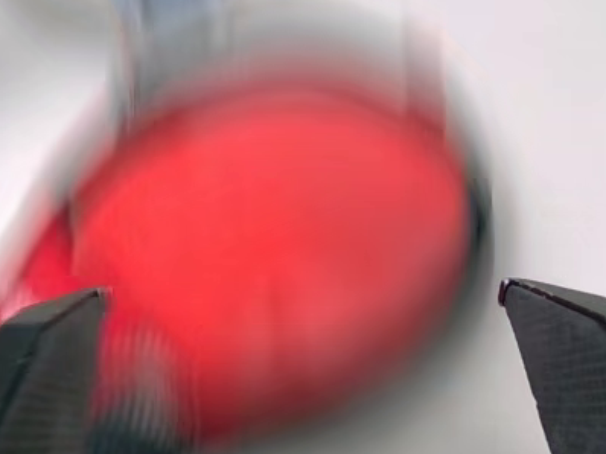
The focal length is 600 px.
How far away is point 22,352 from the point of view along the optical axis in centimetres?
6.9

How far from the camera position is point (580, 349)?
0.085 m

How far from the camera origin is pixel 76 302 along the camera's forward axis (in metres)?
0.088

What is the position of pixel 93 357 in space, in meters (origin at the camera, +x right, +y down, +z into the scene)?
(-0.033, 0.021, 0.092)

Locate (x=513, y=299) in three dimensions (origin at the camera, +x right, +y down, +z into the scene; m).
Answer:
(0.036, 0.013, 0.108)

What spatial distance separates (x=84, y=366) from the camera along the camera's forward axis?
8.7 cm

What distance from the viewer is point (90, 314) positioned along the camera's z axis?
0.301ft

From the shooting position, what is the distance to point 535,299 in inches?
3.90

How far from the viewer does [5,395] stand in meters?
0.063

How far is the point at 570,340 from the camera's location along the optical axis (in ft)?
0.288

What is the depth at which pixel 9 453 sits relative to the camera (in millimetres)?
61
